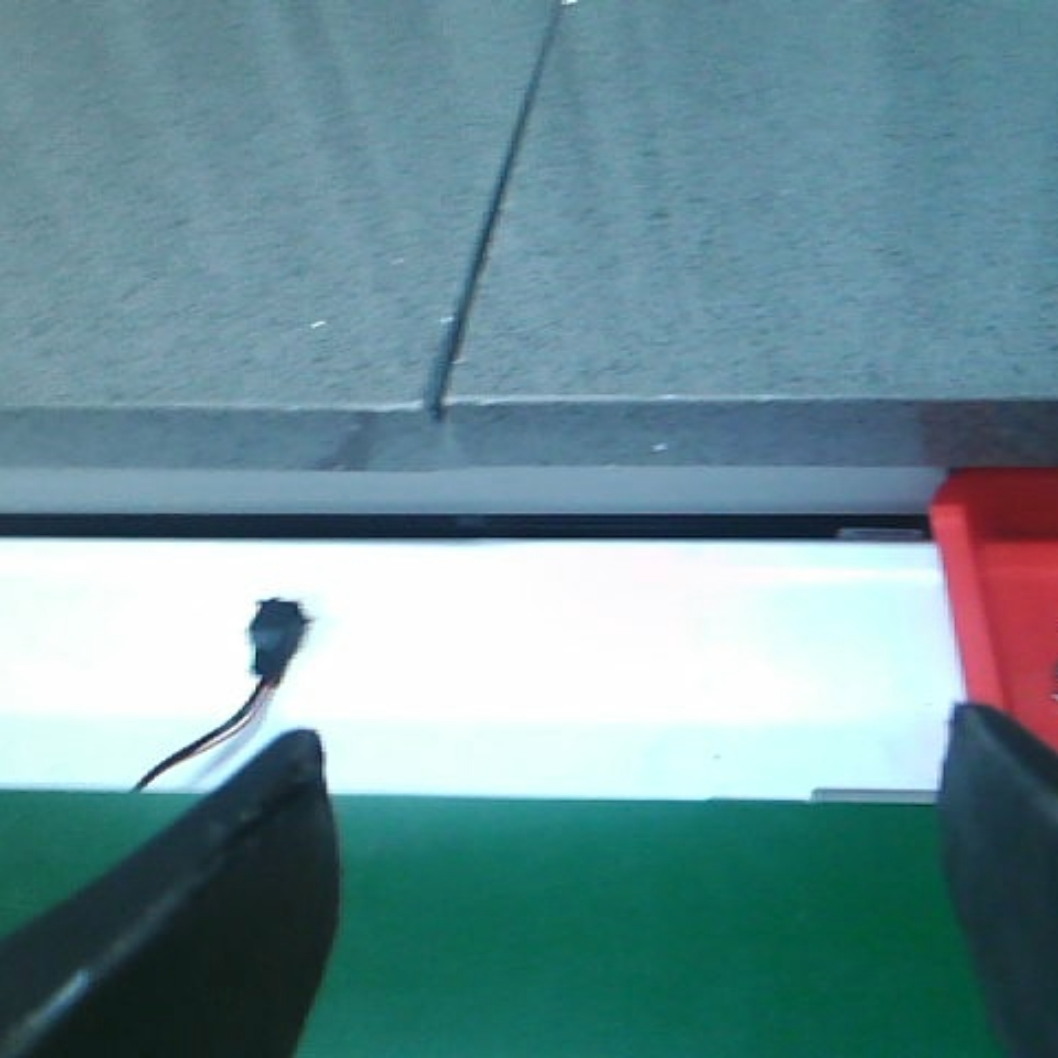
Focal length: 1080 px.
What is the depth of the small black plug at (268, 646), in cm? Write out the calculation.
True span ≈ 3.4 cm
Edges: (256, 675), (289, 603)
Apparent span = √((289 − 256)² + (675 − 603)²) = 79 px
Depth = focal length × true span ÷ apparent span = 1080 × 3.4 ÷ 79 = 46.5 cm
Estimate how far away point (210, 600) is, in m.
0.512
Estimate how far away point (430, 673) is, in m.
0.473
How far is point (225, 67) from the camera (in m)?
0.708
